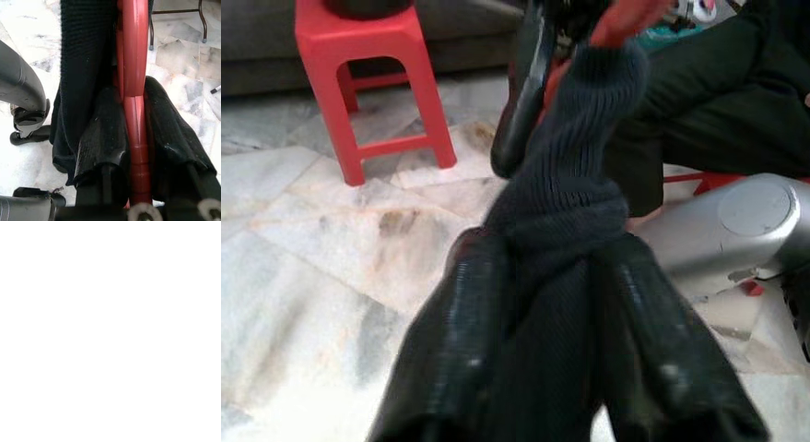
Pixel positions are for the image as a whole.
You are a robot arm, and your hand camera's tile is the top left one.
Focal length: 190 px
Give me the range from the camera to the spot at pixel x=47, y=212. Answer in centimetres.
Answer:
40.2 cm
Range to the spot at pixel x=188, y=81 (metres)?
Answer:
1.144 m
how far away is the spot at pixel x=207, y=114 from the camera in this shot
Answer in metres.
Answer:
1.063 m
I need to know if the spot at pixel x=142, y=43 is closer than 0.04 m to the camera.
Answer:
no
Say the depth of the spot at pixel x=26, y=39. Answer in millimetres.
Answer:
1059 mm
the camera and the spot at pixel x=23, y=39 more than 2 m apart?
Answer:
no
